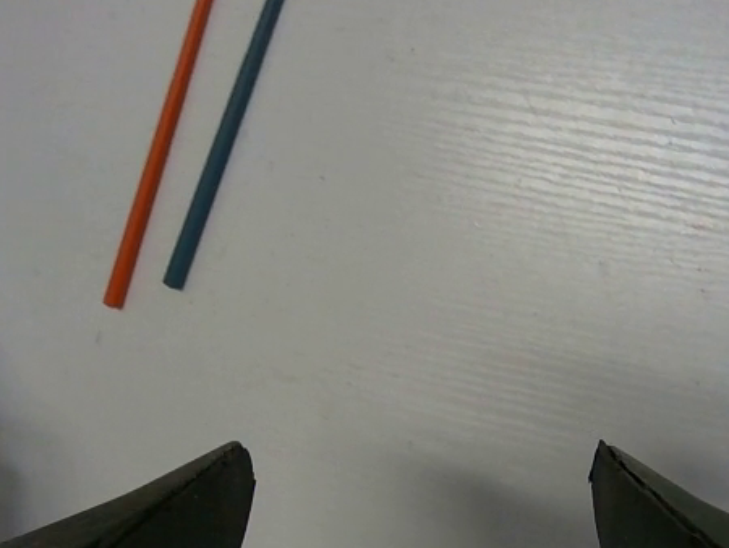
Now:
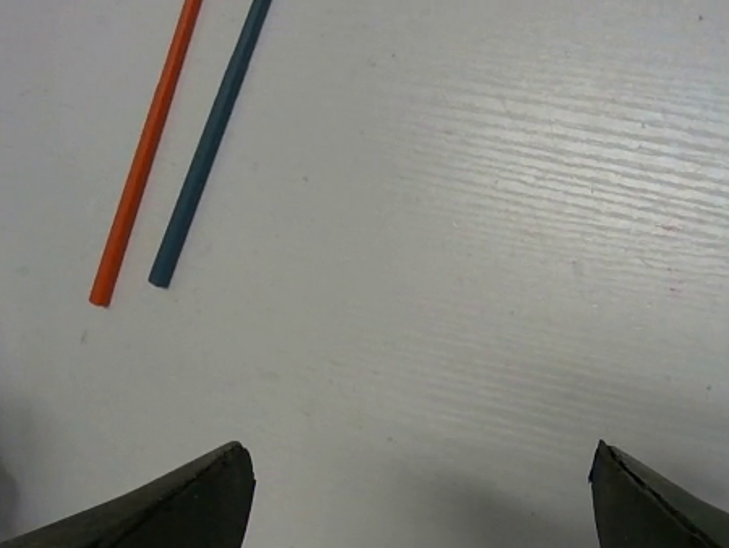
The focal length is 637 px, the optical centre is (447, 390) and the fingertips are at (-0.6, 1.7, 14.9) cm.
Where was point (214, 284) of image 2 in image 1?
[229, 285]
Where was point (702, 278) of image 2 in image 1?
out of view
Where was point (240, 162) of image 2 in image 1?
[255, 161]
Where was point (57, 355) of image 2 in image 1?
[71, 358]
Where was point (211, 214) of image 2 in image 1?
[226, 215]
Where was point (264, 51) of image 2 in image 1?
[279, 46]
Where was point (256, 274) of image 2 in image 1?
[272, 275]
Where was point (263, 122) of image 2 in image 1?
[278, 119]
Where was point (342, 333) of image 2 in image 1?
[360, 335]
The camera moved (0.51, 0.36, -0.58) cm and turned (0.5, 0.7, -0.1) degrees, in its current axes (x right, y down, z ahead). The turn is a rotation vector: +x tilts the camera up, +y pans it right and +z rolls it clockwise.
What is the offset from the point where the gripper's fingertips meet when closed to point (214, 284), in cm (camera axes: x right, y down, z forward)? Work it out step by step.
Match in image 1: (229, 285)
Lens distortion: small
Without the rotation = (229, 285) rotated by (-0.5, -0.7, 0.1) degrees = (221, 290)
Shift in x = 221 − 214 = 7 px, too small to triangulate
Depth by eye ≈ 27.7 cm
Right of the camera = (x − centre x) × depth / focal length = (214 − 447) × 27.7 / 637 = -10.1 cm
Down from the camera = (y − centre y) × depth / focal length = (284 − 390) × 27.7 / 637 = -4.6 cm
Offset = (right, down, depth) − fingertips = (-10.1, -4.6, 27.7) − (-0.6, 1.7, 14.9) = (-9.5, -6.3, 12.8) cm
Would closing now pinch that exact spot? no
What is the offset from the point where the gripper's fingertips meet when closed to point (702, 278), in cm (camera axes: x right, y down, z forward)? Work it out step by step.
Match in image 1: out of view, so can't triangulate
Depth by eye ≈ 21.7 cm
Right of the camera = (x − centre x) × depth / focal length = (702 − 447) × 21.7 / 637 = 8.7 cm
Down from the camera = (y − centre y) × depth / focal length = (278 − 390) × 21.7 / 637 = -3.8 cm
Offset = (right, down, depth) − fingertips = (8.7, -3.8, 21.7) − (-0.6, 1.7, 14.9) = (9.3, -5.5, 6.8) cm
Would closing now pinch that exact spot? no
